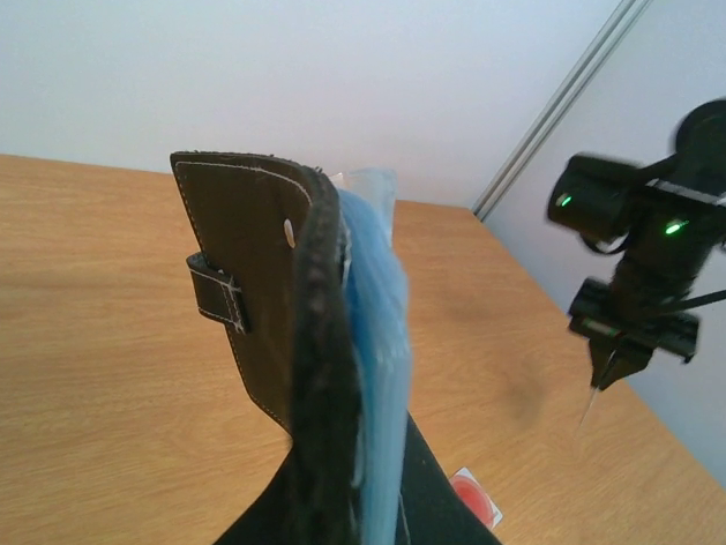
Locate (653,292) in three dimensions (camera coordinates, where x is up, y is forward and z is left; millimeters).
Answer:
(-17, 371, -239)

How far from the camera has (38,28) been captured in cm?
41.7

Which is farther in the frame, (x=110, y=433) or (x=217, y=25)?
(x=217, y=25)

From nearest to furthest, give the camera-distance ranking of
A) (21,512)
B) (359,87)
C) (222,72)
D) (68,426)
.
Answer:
(21,512), (68,426), (222,72), (359,87)

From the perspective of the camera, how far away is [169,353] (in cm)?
38.8

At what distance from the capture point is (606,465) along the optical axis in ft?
1.774

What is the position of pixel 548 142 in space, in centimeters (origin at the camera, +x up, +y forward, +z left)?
(24.5, 85.1, -35.0)

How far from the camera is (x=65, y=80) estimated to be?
457mm

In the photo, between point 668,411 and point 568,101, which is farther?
point 568,101

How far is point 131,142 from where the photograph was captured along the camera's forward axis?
536 millimetres

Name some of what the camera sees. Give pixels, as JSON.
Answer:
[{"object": "card holder", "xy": [294, 321]}]

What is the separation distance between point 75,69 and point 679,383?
2.952ft

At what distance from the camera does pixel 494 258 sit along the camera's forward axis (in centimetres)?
83.1

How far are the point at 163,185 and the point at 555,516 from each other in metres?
0.570

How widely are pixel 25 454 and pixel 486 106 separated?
0.755m

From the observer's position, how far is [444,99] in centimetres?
71.3

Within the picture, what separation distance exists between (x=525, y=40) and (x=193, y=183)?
2.370 feet

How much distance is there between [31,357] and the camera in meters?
0.333
